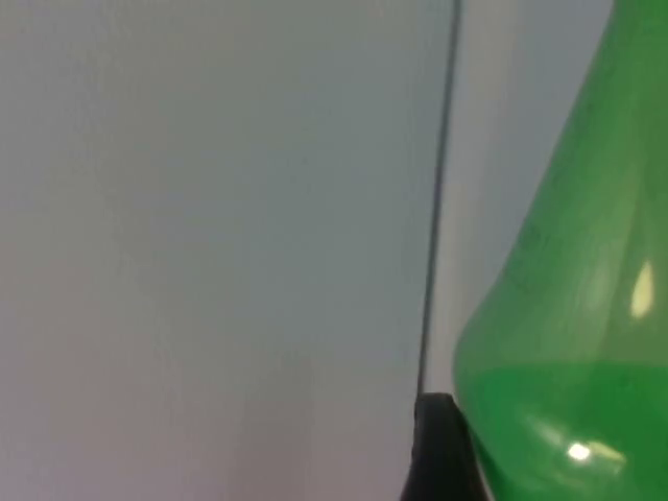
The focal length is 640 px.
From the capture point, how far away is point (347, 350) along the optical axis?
0.229 meters

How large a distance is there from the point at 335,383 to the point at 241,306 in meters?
0.046

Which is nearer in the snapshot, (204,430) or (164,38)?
(164,38)

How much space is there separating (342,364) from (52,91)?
128 millimetres

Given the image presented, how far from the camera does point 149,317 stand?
0.204 m

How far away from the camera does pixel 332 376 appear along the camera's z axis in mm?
229

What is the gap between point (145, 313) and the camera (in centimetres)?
20.4

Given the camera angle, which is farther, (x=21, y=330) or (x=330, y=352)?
(x=330, y=352)

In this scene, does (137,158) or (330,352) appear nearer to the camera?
(137,158)

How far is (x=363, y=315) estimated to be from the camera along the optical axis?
8.98 inches

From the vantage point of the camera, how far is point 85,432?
8.10 inches

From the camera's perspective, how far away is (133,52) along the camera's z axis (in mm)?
195

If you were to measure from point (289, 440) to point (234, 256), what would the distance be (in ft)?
0.233

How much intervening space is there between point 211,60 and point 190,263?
65 millimetres

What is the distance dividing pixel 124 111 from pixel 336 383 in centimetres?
11.5

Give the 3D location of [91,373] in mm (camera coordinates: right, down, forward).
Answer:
(-77, 35, 202)

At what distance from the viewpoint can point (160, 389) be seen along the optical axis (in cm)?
21.0

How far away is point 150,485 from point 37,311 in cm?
7.0

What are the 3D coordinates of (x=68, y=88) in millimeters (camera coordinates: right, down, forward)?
(-80, -51, 191)

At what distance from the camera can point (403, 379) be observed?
241 millimetres

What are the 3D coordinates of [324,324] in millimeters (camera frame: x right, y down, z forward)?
(-5, 22, 223)
